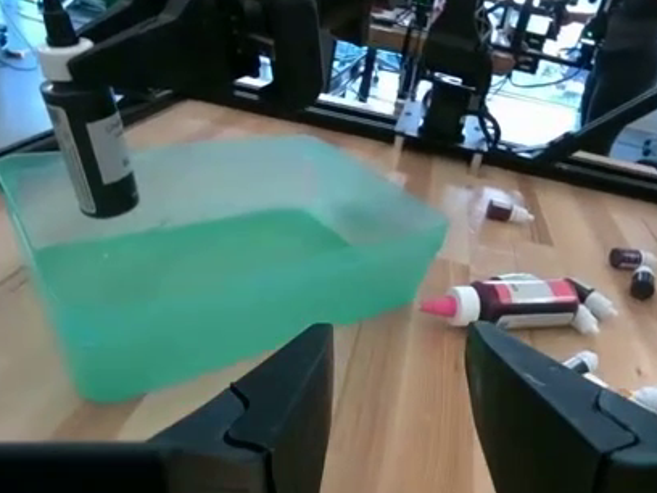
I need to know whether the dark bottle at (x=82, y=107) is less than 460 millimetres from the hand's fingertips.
Yes.
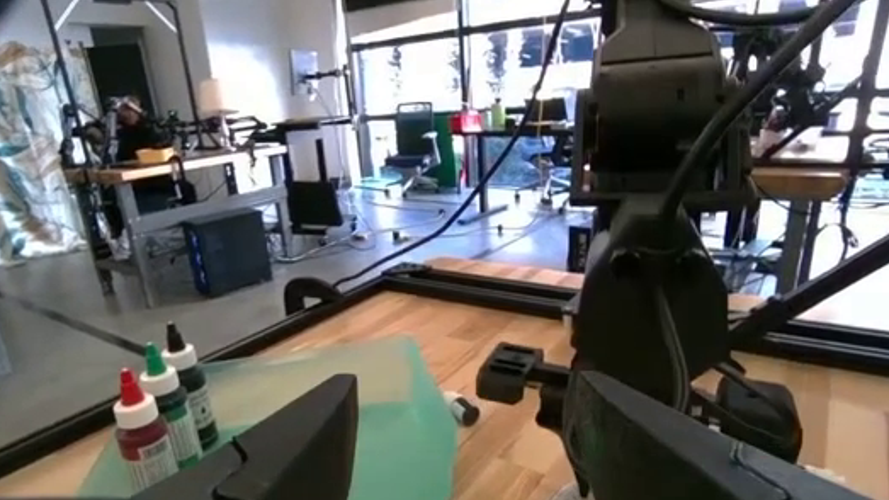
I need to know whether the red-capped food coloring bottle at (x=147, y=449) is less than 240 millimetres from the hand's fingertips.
No.
